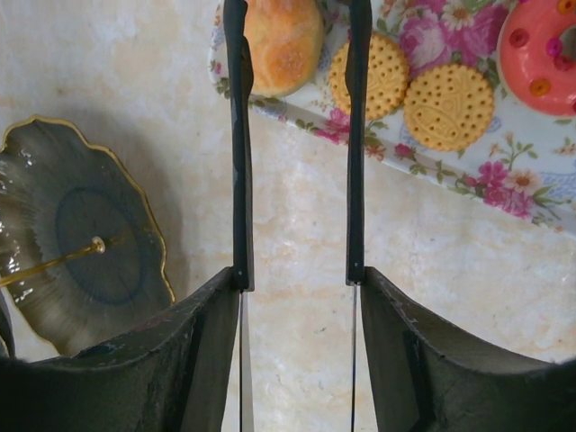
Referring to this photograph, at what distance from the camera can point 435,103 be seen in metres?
0.21

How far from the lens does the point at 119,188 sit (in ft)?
1.11

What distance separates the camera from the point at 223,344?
115mm

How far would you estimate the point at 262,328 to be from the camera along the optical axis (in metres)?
0.33

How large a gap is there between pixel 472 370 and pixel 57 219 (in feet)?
1.45

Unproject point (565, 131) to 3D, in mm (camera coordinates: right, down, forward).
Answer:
(147, -45, 196)

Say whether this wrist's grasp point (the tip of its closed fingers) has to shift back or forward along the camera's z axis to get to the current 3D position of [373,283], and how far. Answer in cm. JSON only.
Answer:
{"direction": "back", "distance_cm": 2.9}

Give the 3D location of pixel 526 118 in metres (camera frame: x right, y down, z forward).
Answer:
(0.129, -0.053, 0.203)

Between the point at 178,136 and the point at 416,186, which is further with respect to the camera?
the point at 178,136

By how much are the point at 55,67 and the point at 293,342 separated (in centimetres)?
32.5

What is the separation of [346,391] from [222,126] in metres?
0.23

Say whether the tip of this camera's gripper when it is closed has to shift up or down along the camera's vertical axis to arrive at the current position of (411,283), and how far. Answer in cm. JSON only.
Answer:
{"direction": "down", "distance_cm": 2.4}

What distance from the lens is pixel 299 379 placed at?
1.067ft

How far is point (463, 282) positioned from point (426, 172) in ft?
0.26

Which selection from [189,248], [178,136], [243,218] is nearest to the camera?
[243,218]

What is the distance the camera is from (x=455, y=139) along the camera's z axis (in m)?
0.21

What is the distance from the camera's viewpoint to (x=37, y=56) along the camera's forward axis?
371 mm

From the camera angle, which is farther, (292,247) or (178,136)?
(178,136)

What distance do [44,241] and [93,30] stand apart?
220mm

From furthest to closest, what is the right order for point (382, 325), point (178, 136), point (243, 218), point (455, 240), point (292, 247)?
point (178, 136), point (292, 247), point (455, 240), point (243, 218), point (382, 325)

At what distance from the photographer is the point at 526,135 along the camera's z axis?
0.672 ft

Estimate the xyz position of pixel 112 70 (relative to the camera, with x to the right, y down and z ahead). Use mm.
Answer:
(-146, -121, 333)

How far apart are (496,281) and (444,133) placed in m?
0.10

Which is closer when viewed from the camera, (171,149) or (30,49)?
(171,149)

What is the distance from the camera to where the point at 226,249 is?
0.33 metres

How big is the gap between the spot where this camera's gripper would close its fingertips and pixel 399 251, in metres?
0.13

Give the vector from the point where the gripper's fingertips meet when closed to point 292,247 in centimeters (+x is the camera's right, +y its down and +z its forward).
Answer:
(-0.1, 0.3, 14.7)
